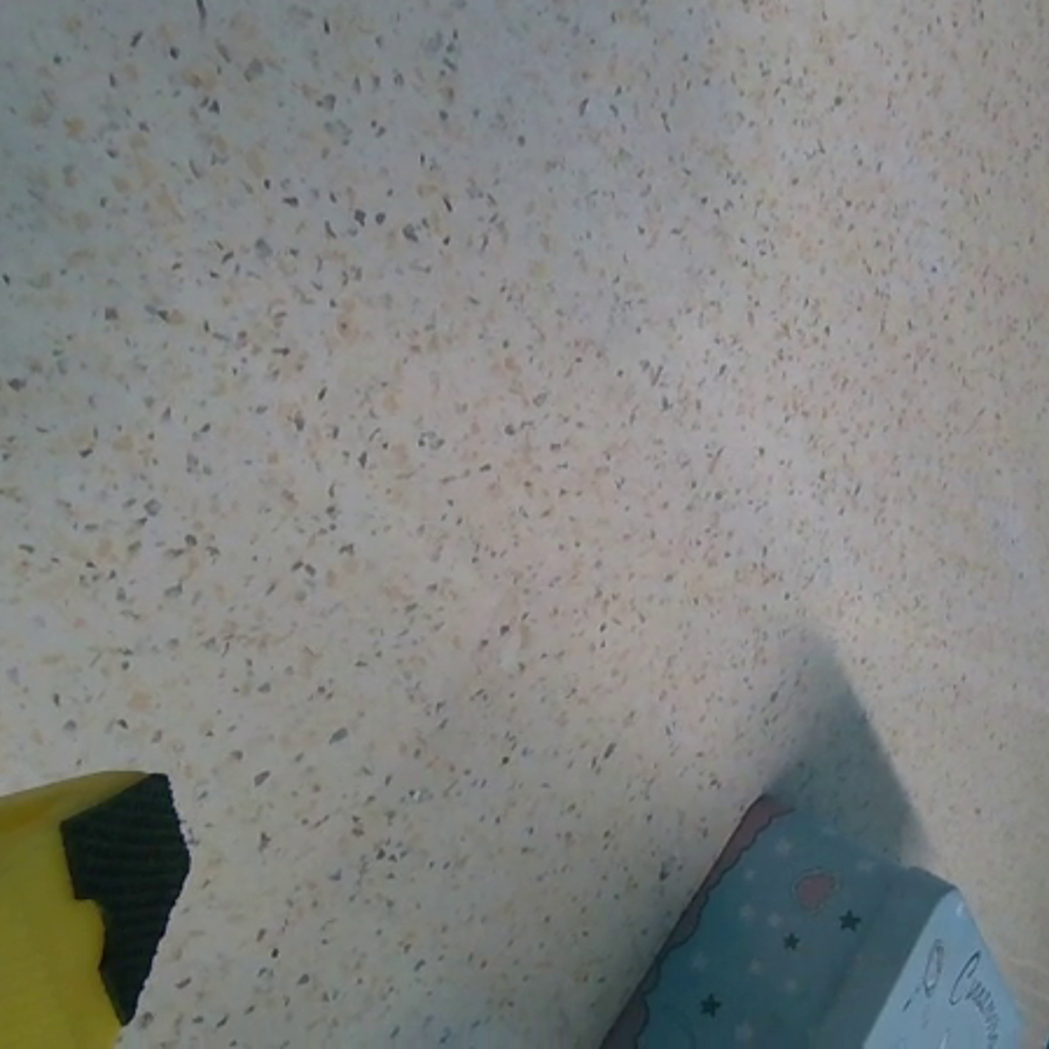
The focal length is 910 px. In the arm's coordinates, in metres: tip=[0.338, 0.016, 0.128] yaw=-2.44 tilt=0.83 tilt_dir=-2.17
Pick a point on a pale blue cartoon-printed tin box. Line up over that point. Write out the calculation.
Pale blue cartoon-printed tin box: pixel (818, 945)
Spot straight below the gripper: (176, 551)
Error right in the image ≈ 0.162 m
Error up in the image ≈ -0.166 m
Image right, in the arm's axes = (cos(yaw), sin(yaw)) = (cos(-2.44), sin(-2.44)) = (-0.764, -0.645)
Image up, in the arm's axes = (-sin(yaw), cos(yaw)) = (0.645, -0.764)
Move = error right × image right + error up × image up = 0.162 × (-0.764, -0.645) + (-0.166) × (0.645, -0.764) = (-0.231, 0.022) m
Goal = tip + move = (0.338, 0.016) + (-0.231, 0.022) = (0.107, 0.038) m
Distance to move = √((-0.231)² + 0.022²) = 0.232 m
Lined up already (within 0.02 m)? 0.232 ≥ 0.02, so no
